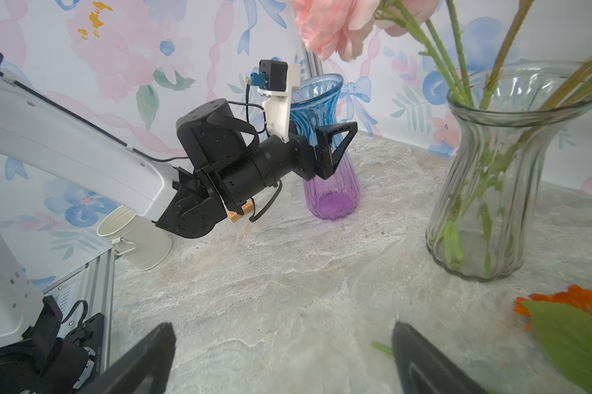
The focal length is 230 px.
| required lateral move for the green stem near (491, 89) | Right |
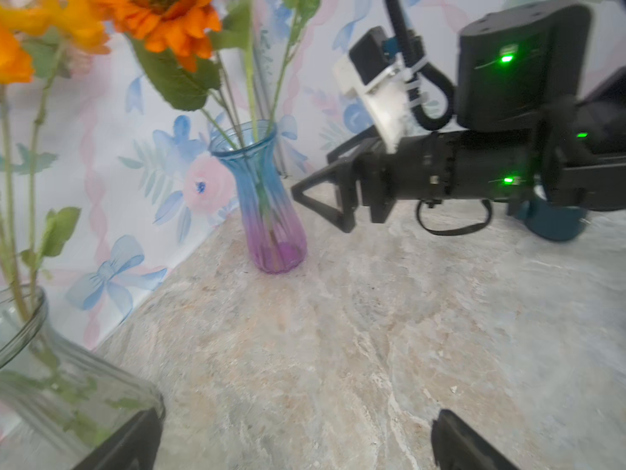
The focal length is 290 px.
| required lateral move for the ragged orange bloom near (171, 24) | Left |
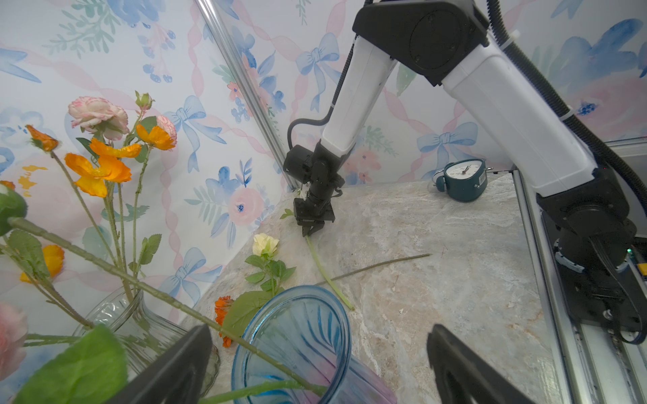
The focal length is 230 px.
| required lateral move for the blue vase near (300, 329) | Left |
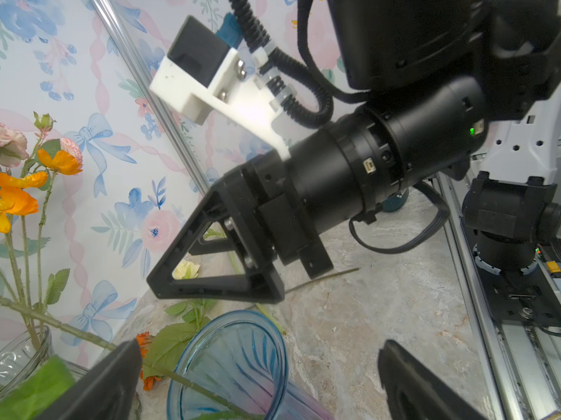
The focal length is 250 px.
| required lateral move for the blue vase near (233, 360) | Left |
